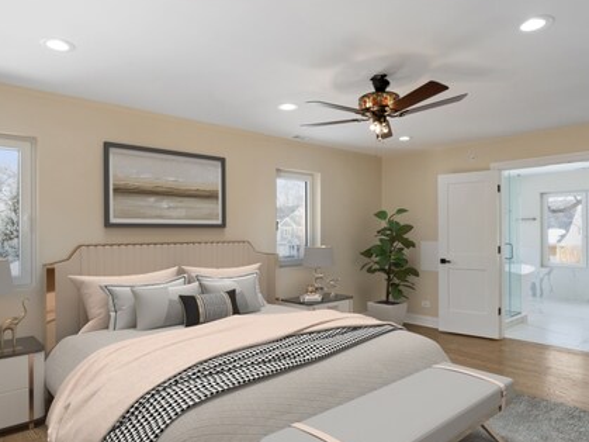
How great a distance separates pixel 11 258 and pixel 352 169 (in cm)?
421

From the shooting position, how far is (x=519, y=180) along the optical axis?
843 centimetres

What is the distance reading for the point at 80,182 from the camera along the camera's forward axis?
11.8 ft

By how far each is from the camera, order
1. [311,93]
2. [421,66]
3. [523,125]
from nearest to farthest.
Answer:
[421,66] < [311,93] < [523,125]

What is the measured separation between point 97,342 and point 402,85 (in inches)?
113

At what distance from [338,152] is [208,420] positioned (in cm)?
457

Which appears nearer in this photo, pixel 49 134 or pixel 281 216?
pixel 49 134

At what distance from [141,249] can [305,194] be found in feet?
8.07

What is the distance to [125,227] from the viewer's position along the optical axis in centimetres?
385

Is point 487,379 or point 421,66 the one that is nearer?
point 487,379

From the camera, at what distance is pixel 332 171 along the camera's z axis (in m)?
5.78

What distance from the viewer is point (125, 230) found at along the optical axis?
3868mm

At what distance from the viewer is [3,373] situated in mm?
2722

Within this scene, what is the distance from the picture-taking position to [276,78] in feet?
10.4

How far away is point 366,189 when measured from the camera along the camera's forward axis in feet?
20.6

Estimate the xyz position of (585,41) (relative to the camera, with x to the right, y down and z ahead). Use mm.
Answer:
(1721, -1058, 2611)

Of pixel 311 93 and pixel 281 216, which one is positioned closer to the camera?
pixel 311 93

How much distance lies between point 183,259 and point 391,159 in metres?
3.67

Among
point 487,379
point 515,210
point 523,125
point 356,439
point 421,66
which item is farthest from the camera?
point 515,210

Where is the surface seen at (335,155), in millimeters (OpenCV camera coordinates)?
(545, -875, 5827)

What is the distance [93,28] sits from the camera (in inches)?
94.9

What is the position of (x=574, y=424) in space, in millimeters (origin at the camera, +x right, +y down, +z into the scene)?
(1935, 1409, 2966)

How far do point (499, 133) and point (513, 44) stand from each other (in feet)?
8.39
